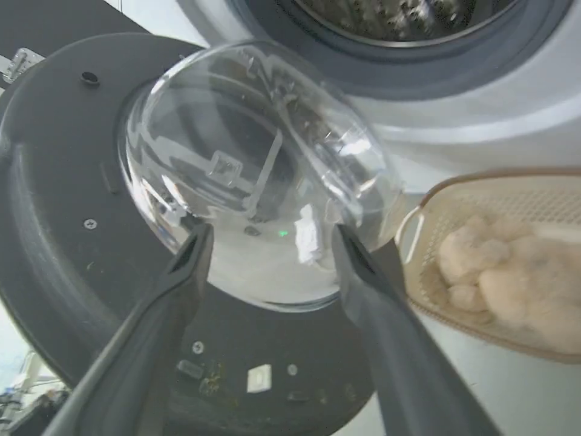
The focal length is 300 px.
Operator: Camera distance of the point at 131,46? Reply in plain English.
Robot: The point at 131,46 sits 263 millimetres from the camera.
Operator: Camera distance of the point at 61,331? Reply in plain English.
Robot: The point at 61,331 sits 152 millimetres from the camera.
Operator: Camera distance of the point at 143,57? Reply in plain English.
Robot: The point at 143,57 sits 265 millimetres from the camera.
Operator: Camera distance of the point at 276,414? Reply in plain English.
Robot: The point at 276,414 sits 190 millimetres from the camera.
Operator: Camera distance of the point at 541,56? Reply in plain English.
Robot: The point at 541,56 sits 282 millimetres from the camera.
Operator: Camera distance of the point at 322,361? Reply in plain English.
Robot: The point at 322,361 sits 230 millimetres from the camera.
